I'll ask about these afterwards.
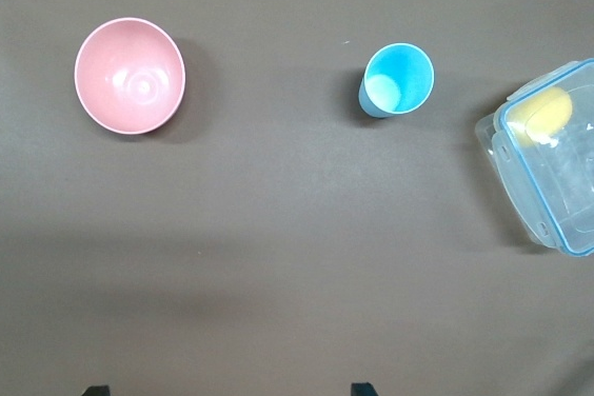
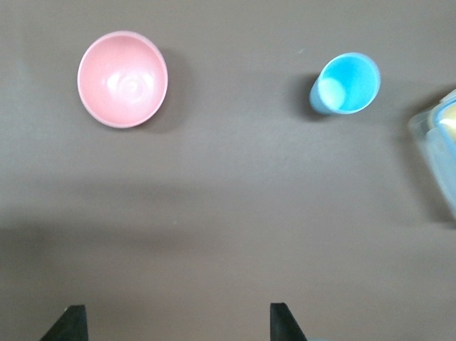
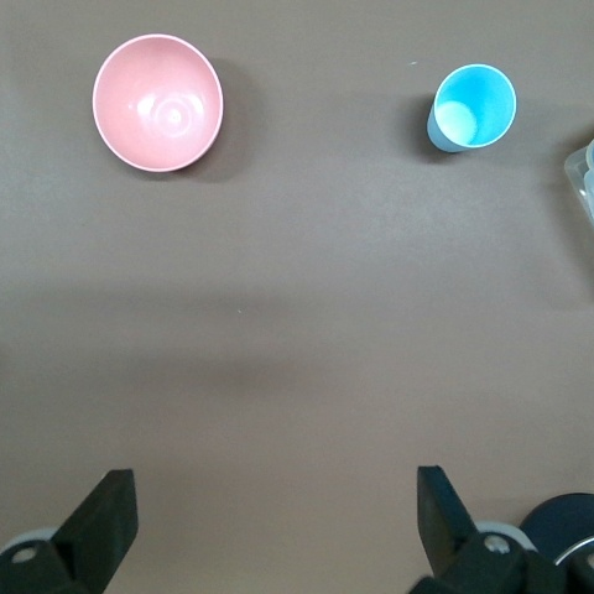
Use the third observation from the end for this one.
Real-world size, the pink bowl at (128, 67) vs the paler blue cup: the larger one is the pink bowl.
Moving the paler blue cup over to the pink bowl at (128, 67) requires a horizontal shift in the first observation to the left.
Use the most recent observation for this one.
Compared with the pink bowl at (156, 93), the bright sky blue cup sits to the right in the photo.
